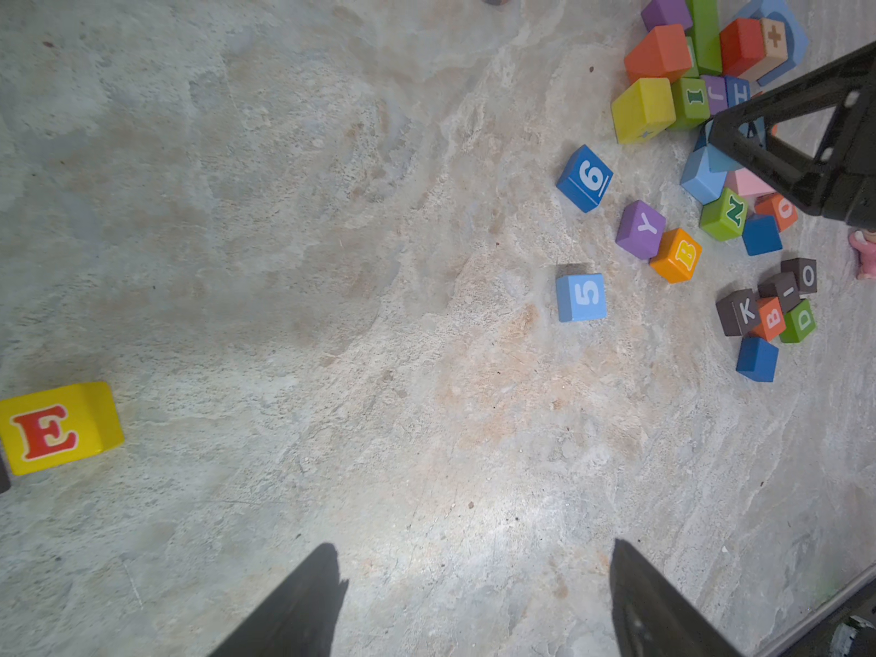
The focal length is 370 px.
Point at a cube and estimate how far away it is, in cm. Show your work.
Pixel: (640, 231)
Edge pixels: (620, 223), (662, 236)
Span in pixels = sqrt((662 - 620)^2 + (236 - 223)^2) = 44 px
True span ≈ 3.4 cm
Depth = focal length * true span / span in pixels = 370 * 3.4 / 44 = 28.6 cm
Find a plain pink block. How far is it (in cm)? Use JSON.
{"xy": [742, 185], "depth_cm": 31.4}
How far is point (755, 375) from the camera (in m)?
0.33
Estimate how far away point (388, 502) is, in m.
0.21
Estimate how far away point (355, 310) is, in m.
0.21
